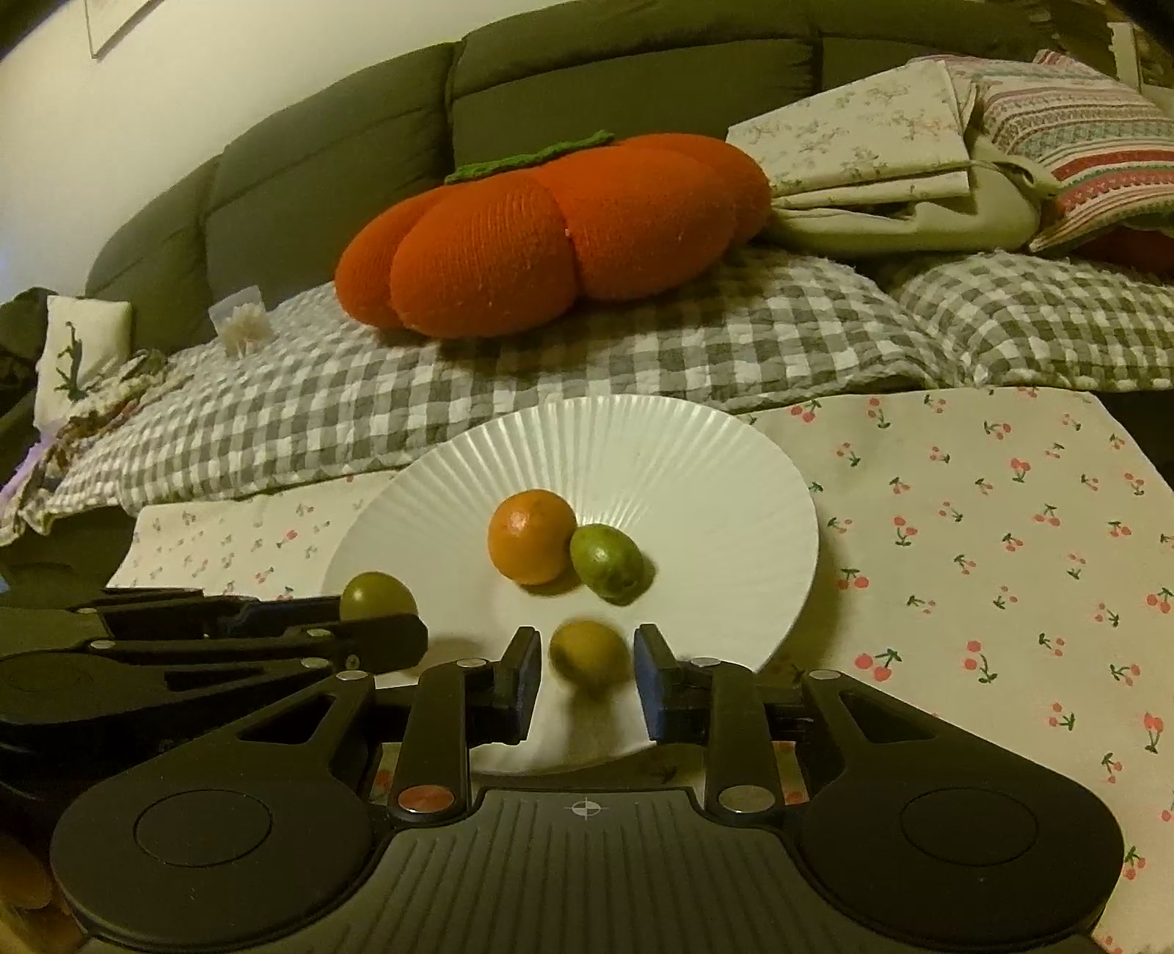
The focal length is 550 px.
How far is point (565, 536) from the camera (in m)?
0.23
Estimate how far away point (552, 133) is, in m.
0.67
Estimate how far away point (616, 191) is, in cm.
29.4
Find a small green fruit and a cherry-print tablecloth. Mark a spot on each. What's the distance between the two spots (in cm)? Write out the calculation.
Small green fruit: pixel (606, 560), depth ≈ 22.0 cm
Cherry-print tablecloth: pixel (991, 529), depth ≈ 20.5 cm
Difference across the image ≈ 18.1 cm
Depth difference = 22.0 - 20.5 = 1.5 cm
Total distance = √(difference across the image² + depth difference²) = √(18.1² + 1.5²) = 18.2 cm
